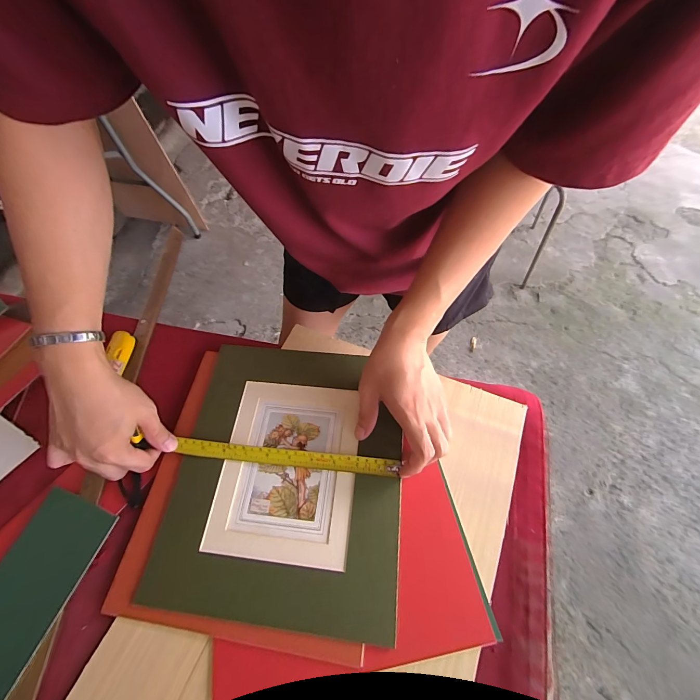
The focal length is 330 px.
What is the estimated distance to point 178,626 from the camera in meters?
0.30

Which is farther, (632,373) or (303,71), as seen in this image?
(632,373)

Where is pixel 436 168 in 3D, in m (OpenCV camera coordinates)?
(0.063, -0.132, 0.243)

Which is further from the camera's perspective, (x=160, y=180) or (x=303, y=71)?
(x=160, y=180)

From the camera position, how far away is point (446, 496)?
0.35m

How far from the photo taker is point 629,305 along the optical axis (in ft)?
4.46

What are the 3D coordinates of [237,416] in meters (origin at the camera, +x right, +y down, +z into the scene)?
(-0.135, 0.080, 0.401)

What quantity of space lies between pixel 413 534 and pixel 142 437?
30.7 cm

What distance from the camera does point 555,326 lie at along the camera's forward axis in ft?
4.37

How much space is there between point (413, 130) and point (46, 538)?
0.55 meters

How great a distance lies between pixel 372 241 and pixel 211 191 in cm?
191.2

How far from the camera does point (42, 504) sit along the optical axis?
0.37 metres

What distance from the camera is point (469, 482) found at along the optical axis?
0.36 m

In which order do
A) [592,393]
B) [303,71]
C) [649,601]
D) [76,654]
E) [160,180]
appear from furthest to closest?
1. [160,180]
2. [592,393]
3. [649,601]
4. [76,654]
5. [303,71]

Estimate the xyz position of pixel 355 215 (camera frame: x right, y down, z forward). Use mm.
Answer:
(5, -121, 301)

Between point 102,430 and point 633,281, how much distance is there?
188.8 centimetres

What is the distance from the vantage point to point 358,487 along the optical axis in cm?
35.6

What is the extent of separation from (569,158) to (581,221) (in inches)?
65.94

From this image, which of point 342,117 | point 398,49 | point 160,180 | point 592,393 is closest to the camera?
point 398,49

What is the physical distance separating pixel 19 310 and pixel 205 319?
92.2cm

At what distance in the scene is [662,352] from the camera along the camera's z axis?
1253 millimetres

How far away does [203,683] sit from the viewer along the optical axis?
29.1cm
